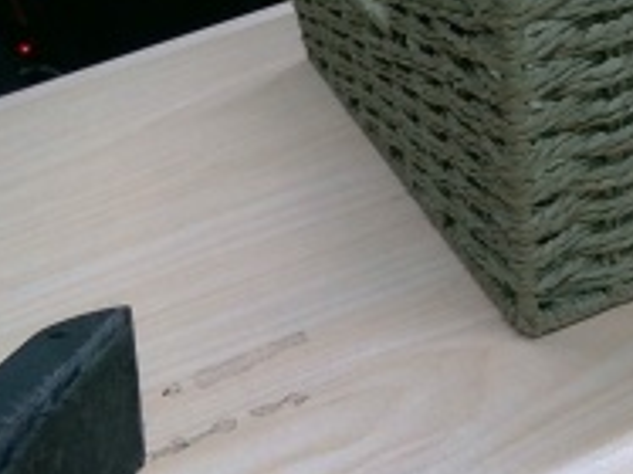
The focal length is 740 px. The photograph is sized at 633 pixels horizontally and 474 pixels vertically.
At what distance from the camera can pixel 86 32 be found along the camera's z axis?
1.329 metres

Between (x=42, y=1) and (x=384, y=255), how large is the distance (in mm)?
1202

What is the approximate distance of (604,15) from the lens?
0.178 m

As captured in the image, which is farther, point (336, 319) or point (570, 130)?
point (336, 319)

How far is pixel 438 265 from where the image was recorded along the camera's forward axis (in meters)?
0.264

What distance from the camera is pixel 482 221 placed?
22.5 centimetres

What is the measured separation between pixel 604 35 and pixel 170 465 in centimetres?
17.1

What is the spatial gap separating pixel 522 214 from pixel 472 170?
0.027 meters

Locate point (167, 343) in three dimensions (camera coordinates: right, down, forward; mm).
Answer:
(-53, 39, 266)

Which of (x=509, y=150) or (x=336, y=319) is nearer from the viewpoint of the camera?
(x=509, y=150)

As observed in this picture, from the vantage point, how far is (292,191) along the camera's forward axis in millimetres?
324

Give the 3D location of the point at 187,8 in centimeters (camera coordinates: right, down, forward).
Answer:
(-21.5, -38.5, 130.3)

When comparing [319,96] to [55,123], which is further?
[55,123]

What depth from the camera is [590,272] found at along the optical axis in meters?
0.215

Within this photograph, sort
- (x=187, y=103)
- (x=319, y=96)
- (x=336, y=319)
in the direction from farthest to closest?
(x=187, y=103) > (x=319, y=96) > (x=336, y=319)

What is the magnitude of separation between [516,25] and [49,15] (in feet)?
4.216

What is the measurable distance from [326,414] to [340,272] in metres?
0.066

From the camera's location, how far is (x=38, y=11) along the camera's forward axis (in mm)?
1312

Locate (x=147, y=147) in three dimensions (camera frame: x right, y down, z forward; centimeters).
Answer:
(-8.6, -4.5, 39.0)

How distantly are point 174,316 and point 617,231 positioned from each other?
0.159 metres

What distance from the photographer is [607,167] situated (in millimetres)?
199

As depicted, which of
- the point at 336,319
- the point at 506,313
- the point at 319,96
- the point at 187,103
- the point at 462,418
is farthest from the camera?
the point at 187,103

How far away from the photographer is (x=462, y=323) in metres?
0.238
